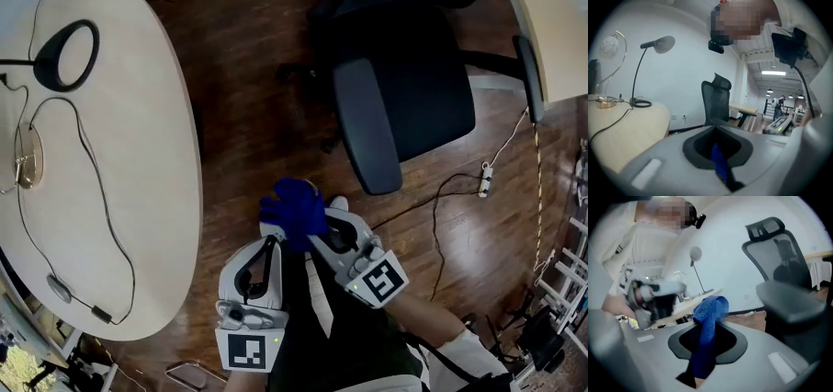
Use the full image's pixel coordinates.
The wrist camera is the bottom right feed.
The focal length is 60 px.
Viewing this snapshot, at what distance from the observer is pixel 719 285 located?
111.8 centimetres

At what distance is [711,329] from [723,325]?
0.021 m

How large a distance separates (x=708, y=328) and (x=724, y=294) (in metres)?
1.058

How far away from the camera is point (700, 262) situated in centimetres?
120.2

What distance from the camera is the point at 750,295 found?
0.864 metres

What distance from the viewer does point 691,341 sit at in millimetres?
65

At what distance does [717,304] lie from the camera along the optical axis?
0.324 feet

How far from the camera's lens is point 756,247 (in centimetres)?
27.7

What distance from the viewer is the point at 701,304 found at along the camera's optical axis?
4.01 inches

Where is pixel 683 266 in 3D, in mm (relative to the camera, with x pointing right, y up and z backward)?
(-798, 768, -1503)

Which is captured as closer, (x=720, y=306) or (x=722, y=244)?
(x=720, y=306)

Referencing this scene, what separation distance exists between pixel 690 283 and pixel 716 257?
931 millimetres

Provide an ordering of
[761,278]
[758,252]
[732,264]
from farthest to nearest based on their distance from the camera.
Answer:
[732,264] > [761,278] > [758,252]

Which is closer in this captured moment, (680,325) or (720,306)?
(680,325)

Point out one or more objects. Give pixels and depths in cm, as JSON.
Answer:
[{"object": "cloth", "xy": [708, 311], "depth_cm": 9.2}]

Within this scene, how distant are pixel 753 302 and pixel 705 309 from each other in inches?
42.35

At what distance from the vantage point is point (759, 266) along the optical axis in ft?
0.987

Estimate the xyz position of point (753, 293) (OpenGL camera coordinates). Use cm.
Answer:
(69.1, -0.6, -82.8)
